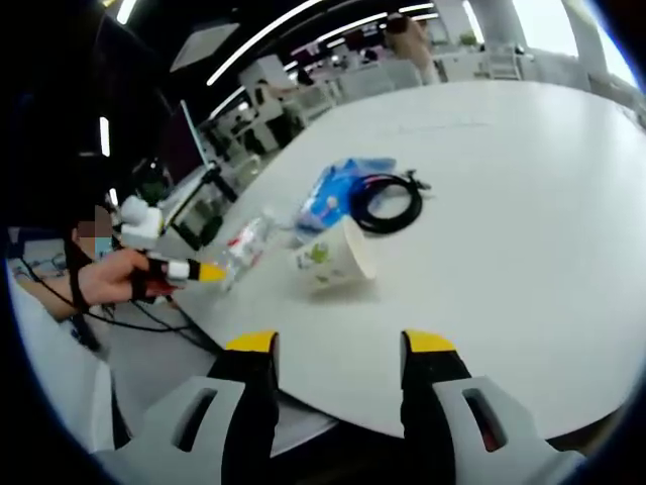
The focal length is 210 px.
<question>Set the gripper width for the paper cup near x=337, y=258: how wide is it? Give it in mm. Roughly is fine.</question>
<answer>56 millimeters</answer>
